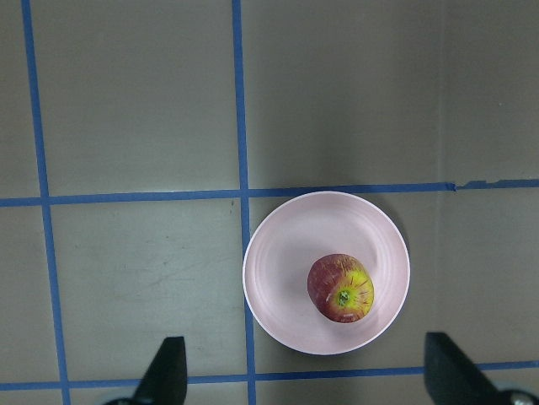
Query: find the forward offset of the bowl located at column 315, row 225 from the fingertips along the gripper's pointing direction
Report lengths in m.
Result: Roughly 0.312 m.
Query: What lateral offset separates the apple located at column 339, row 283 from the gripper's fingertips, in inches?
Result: 2.3 in right.
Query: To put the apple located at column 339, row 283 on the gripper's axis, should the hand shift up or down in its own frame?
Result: Down.
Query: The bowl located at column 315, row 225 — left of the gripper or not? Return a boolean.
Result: False
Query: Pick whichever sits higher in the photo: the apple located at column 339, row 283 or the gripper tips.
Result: The apple located at column 339, row 283.
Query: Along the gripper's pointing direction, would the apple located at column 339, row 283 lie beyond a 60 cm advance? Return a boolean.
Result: False
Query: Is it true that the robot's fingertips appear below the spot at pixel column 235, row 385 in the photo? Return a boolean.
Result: False.
